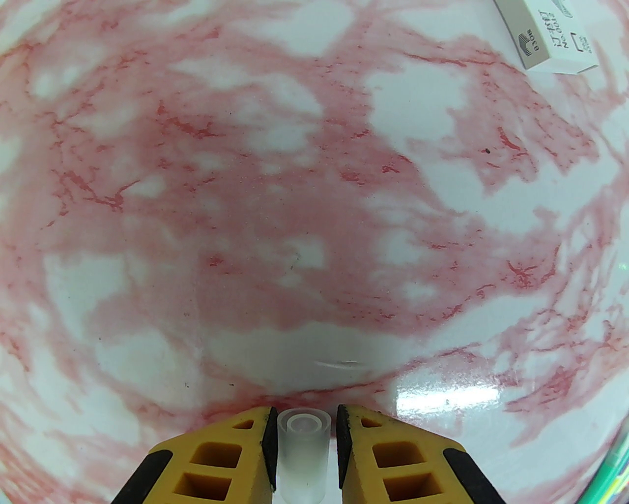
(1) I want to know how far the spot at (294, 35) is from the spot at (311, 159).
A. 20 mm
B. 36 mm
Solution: B
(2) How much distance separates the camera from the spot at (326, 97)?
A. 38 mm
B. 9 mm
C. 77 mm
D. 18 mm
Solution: C
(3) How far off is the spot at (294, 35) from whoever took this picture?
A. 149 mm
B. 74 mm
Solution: B
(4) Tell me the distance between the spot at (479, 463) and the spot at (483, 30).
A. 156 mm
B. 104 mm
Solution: A
